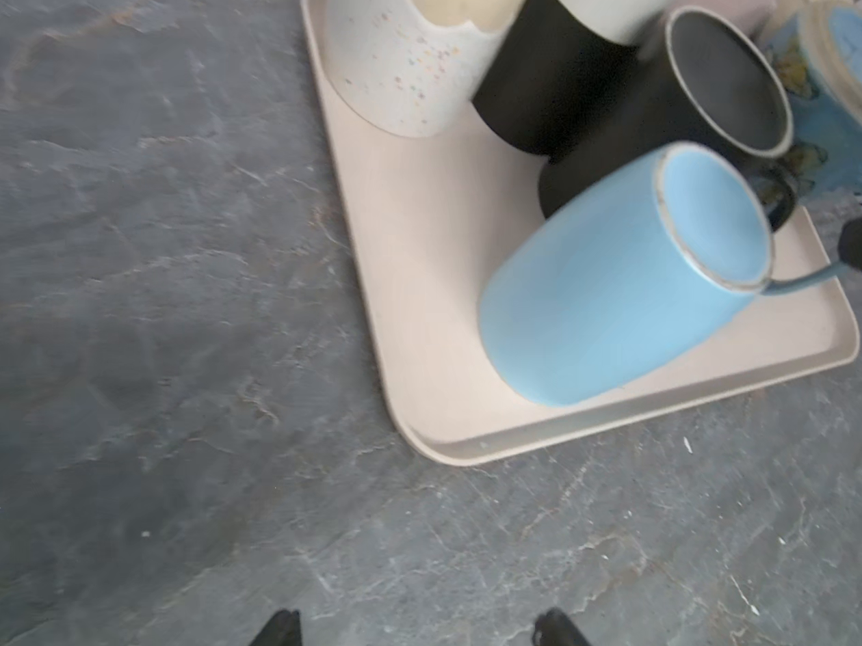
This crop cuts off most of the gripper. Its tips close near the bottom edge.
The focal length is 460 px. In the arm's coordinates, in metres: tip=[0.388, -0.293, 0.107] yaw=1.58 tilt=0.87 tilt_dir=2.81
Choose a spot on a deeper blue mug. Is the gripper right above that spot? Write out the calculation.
Deeper blue mug: pixel (834, 91)
Where the gripper would land: (323, 590)
Error right in the image ≈ 0.204 m
Error up in the image ≈ 0.202 m
Image right, in the arm's axes = (cos(yaw), sin(yaw)) = (cos(1.58), sin(1.58)) = (-0.009, 1.000)
Image up, in the arm's axes = (-sin(yaw), cos(yaw)) = (-1.000, -0.009)
Move = error right × image right + error up × image up = 0.204 × (-0.009, 1.000) + 0.202 × (-1.000, -0.009) = (-0.204, 0.202) m
Target = tip + move = (0.388, -0.293) + (-0.204, 0.202) = (0.184, -0.091) m
Length of the move = √((-0.204)² + 0.202²) = 0.287 m
Lined up (within 0.02 m)? 0.287 ≥ 0.02, so no
